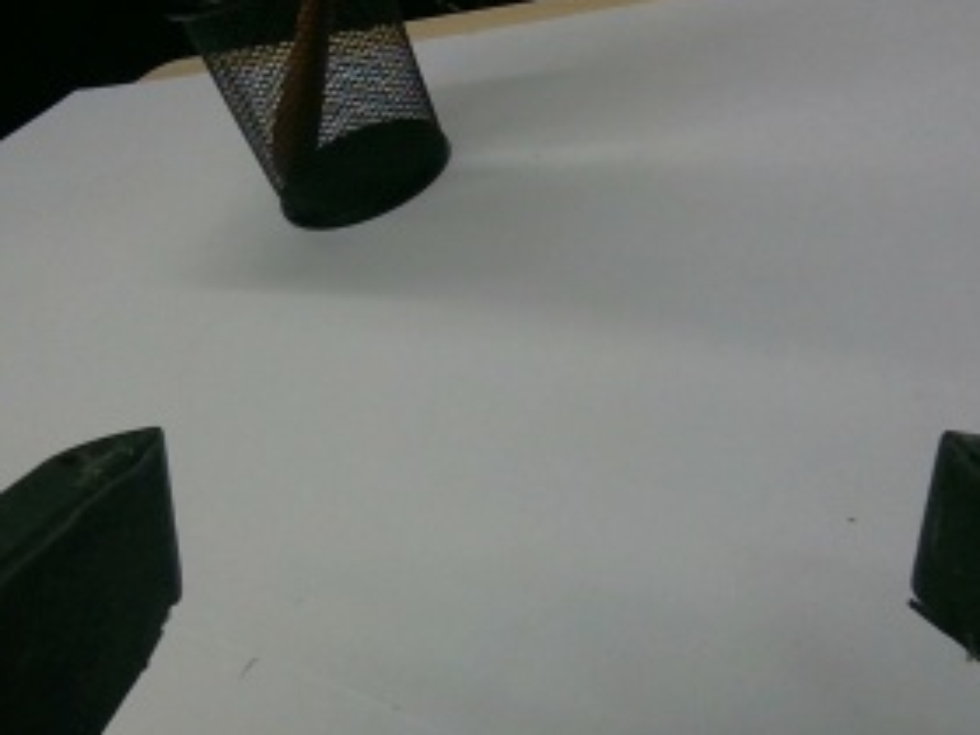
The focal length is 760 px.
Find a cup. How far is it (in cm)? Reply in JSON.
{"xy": [330, 99], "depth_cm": 29.2}
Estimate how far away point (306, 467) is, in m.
0.23
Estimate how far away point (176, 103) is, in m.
0.53
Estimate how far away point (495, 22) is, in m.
0.51
